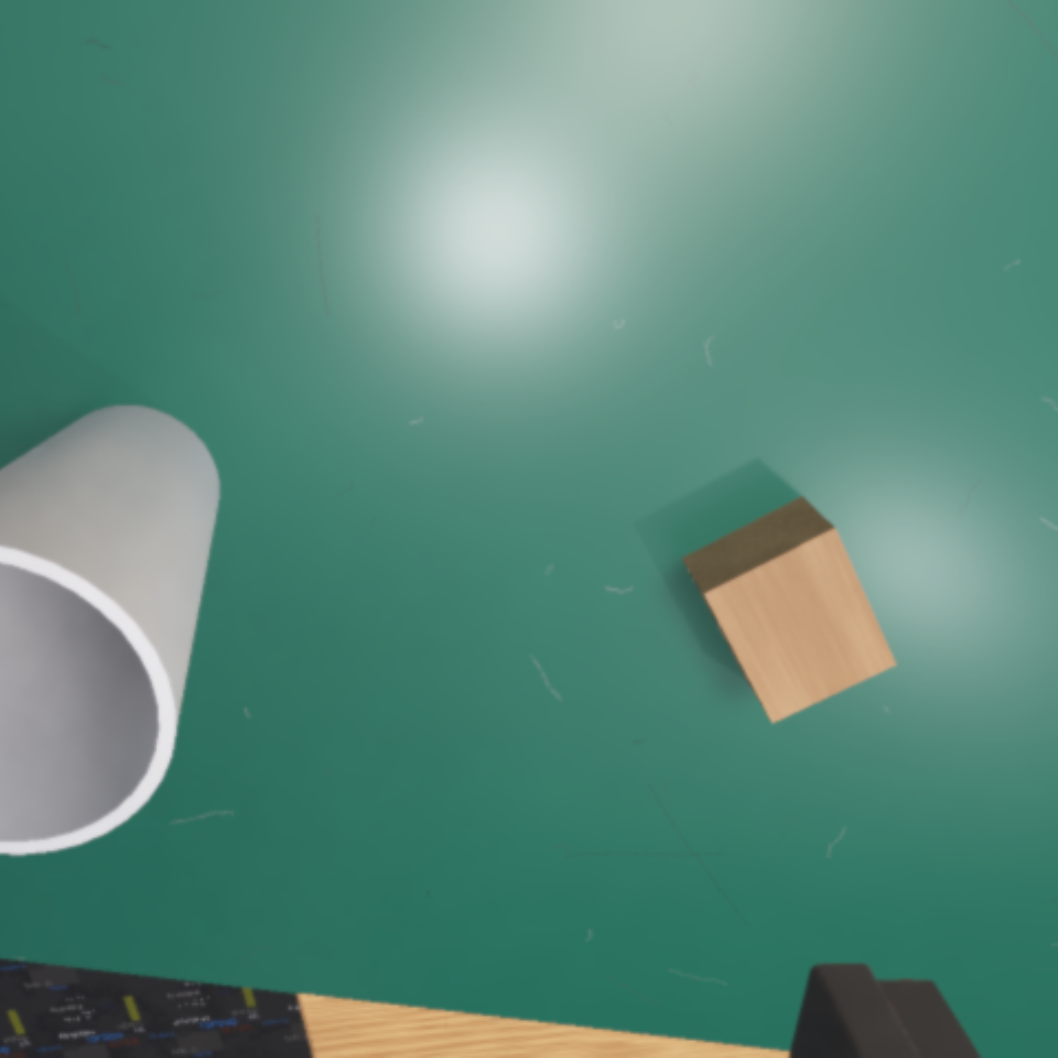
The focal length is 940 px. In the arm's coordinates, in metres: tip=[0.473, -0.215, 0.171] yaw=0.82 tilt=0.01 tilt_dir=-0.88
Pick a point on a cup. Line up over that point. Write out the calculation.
Cup: pixel (14, 655)
Where the gripper would land: (381, 454)
Error right in the picture ≈ -0.089 m
Error up in the picture ≈ -0.030 m
Picture right, in the arm's axes = (cos(yaw), sin(yaw)) = (cos(0.82), sin(0.82)) = (0.682, 0.731)
Picture up, in the arm's axes = (-sin(yaw), cos(yaw)) = (-0.731, 0.682)
Move = error right × picture right + error up × picture up = -0.089 × (0.682, 0.731) + (-0.030) × (-0.731, 0.682) = (-0.039, -0.086) m
Goal = tip + move = (0.473, -0.215) + (-0.039, -0.086) = (0.434, -0.301) m
Length of the move = √((-0.039)² + (-0.086)²) = 0.094 m
Lined up before the move (within 0.02 m)? 0.094 ≥ 0.02, so no
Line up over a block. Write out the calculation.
Block: pixel (790, 609)
Where the gripper would land: (381, 454)
Error right in the picture ≈ 0.120 m
Error up in the picture ≈ -0.038 m
Picture right, in the arm's axes = (cos(yaw), sin(yaw)) = (cos(0.82), sin(0.82)) = (0.682, 0.731)
Picture up, in the arm's axes = (-sin(yaw), cos(yaw)) = (-0.731, 0.682)
Move = error right × picture right + error up × picture up = 0.120 × (0.682, 0.731) + (-0.038) × (-0.731, 0.682) = (0.110, 0.062) m
Goal = tip + move = (0.473, -0.215) + (0.110, 0.062) = (0.583, -0.153) m
Length of the move = √(0.110² + 0.062²) = 0.126 m
Lined up before the move (within 0.02 m)? 0.126 ≥ 0.02, so no
